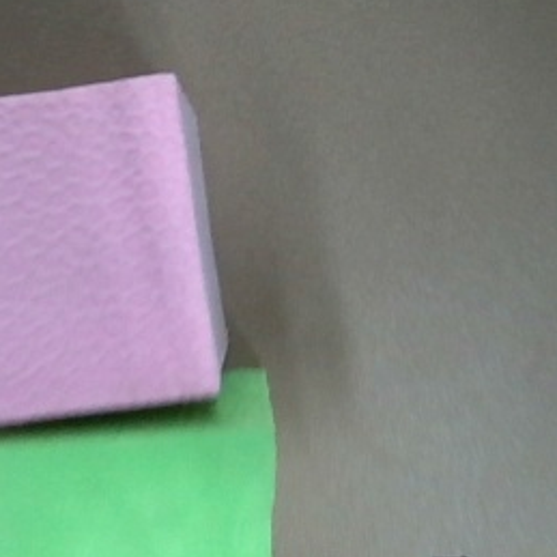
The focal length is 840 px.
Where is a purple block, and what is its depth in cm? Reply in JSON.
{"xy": [37, 222], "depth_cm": 15.4}
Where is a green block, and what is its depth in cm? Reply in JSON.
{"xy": [119, 523], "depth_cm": 15.4}
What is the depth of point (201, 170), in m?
0.20
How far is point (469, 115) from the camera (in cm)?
21.5
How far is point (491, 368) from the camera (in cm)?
21.9
